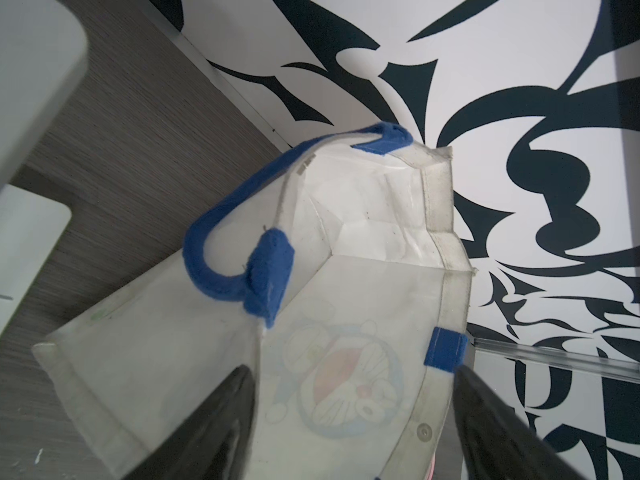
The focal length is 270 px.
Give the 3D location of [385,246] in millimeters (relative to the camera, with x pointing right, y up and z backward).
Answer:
(80, -6, -317)

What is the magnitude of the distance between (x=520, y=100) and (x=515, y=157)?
7.3 cm

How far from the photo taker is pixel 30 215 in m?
0.235

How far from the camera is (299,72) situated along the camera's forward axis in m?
0.336

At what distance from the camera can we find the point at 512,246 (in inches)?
17.27

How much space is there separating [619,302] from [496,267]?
0.211 meters

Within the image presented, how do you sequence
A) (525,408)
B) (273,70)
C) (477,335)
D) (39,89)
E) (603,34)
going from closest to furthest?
(39,89) → (603,34) → (273,70) → (525,408) → (477,335)

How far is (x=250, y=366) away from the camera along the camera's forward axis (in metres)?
0.096

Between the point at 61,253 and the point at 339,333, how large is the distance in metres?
0.269

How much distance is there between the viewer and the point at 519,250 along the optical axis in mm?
439

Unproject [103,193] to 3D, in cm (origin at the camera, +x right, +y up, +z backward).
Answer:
(-20.8, 4.3, -28.2)

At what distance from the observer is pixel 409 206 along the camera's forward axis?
0.257 metres

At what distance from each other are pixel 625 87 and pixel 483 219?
22.8 centimetres

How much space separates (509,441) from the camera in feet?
0.196

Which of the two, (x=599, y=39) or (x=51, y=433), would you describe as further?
(x=51, y=433)

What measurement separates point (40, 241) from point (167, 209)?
0.100 meters

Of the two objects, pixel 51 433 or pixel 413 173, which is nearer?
pixel 413 173

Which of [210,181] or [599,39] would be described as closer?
[599,39]

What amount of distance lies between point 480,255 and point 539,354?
0.494m

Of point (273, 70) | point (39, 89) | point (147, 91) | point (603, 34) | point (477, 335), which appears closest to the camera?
point (39, 89)

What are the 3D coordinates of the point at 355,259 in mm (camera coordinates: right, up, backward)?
(50, -24, -353)

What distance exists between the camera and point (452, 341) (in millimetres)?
258

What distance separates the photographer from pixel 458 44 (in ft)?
0.783
